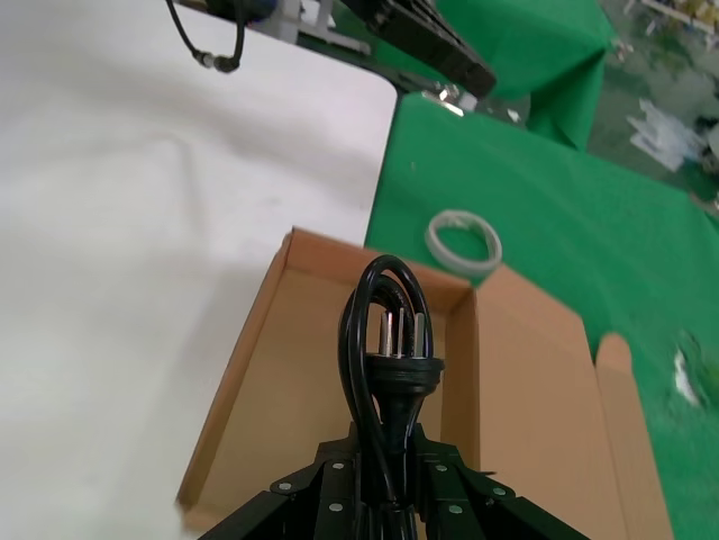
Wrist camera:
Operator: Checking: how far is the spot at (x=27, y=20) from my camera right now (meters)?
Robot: Around 0.559 meters.
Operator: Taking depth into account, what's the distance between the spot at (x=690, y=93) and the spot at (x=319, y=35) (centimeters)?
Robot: Around 299.8 centimeters.
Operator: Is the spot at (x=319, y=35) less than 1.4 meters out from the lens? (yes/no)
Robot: No.
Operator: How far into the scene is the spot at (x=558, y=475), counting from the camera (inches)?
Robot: Around 14.0 inches.
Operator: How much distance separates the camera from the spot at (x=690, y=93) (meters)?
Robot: Around 3.352 meters.
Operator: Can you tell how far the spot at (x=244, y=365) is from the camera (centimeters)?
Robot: Around 35.0 centimeters.
